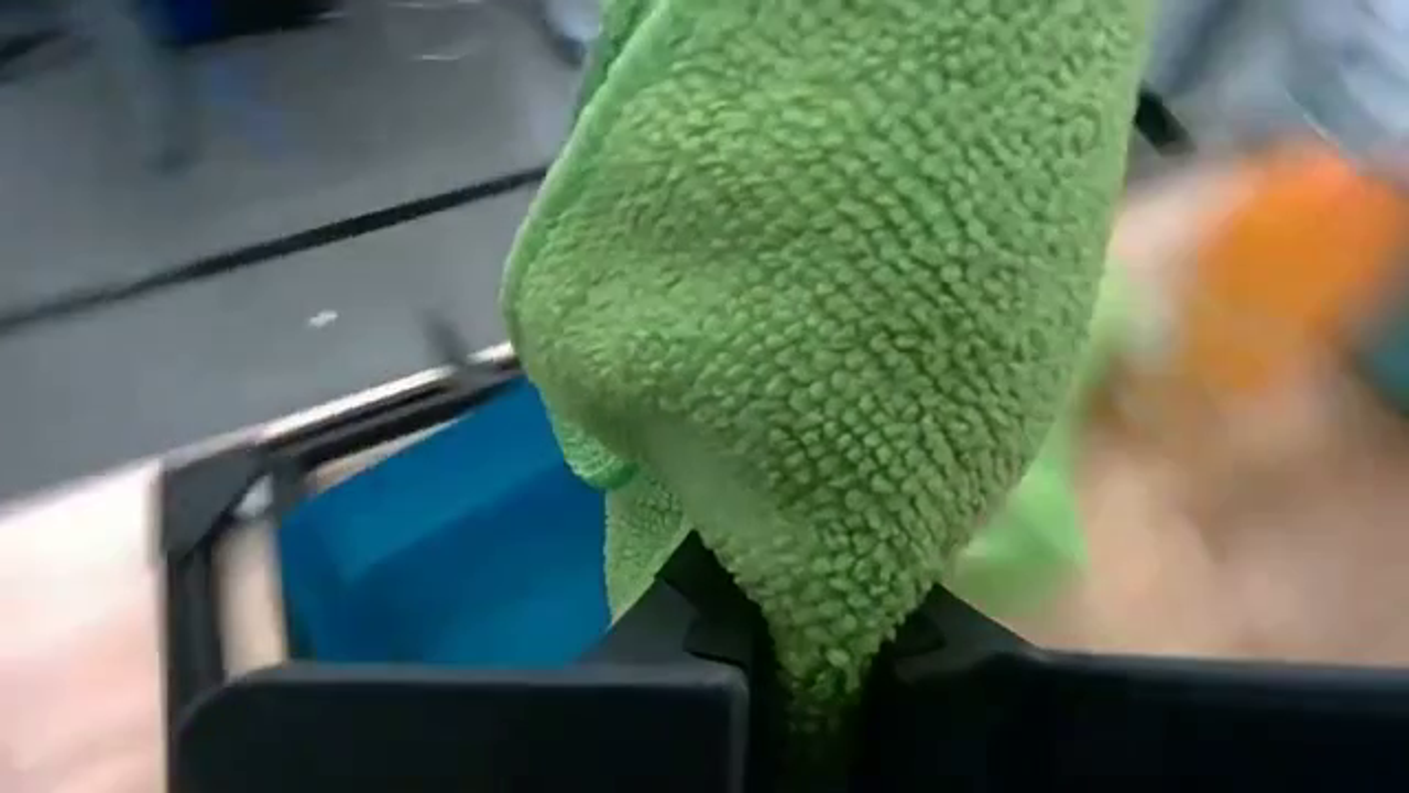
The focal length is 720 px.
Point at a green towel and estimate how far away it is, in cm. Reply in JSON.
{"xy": [804, 276], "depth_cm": 7.6}
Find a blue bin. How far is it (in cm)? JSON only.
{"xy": [443, 553], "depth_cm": 40.8}
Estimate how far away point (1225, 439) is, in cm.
47.1
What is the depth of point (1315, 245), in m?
0.332
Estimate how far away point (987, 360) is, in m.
0.075
